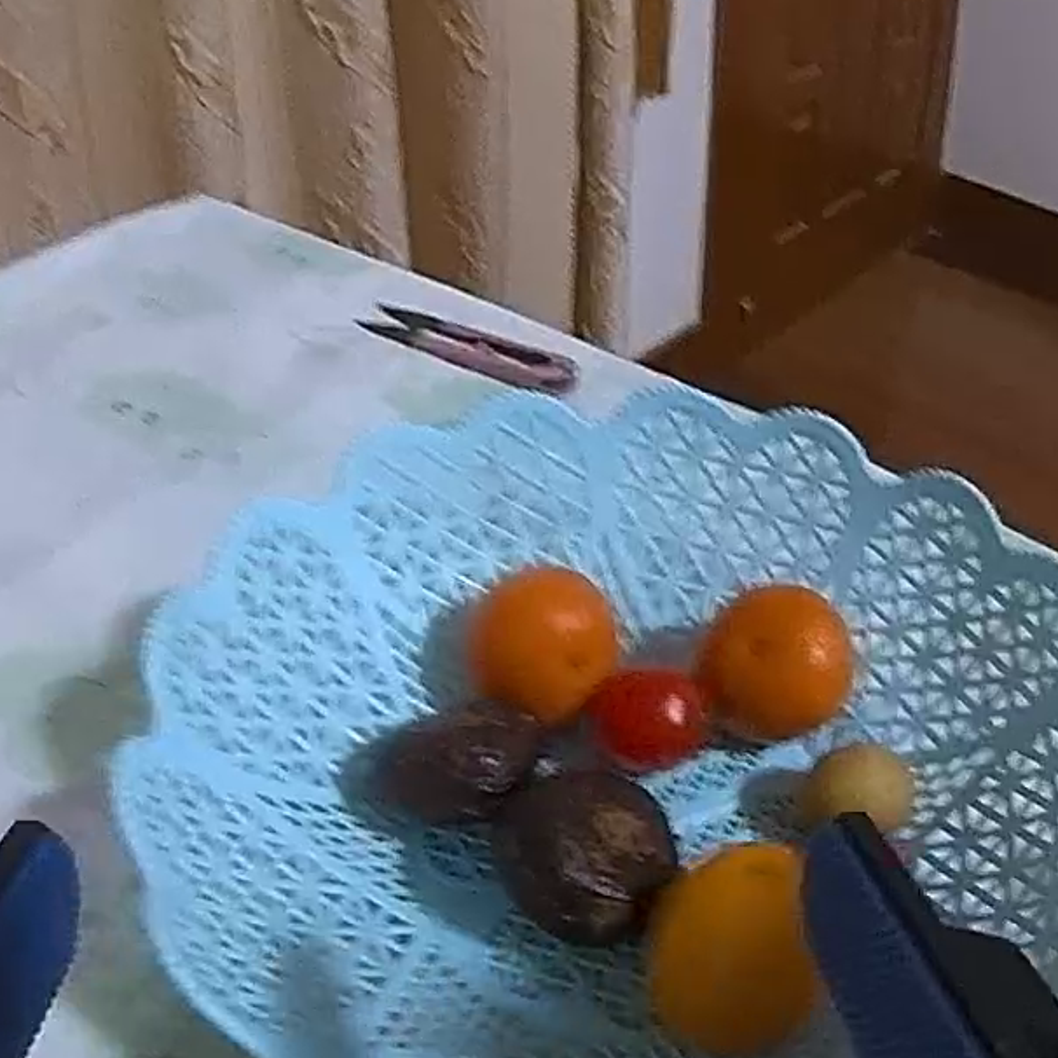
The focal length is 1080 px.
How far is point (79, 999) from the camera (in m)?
0.217
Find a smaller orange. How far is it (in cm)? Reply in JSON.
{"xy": [542, 627], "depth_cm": 25.3}
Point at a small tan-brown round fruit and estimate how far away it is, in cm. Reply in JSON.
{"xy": [863, 777], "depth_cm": 22.4}
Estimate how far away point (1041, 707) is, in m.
0.217
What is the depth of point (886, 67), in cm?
178.5
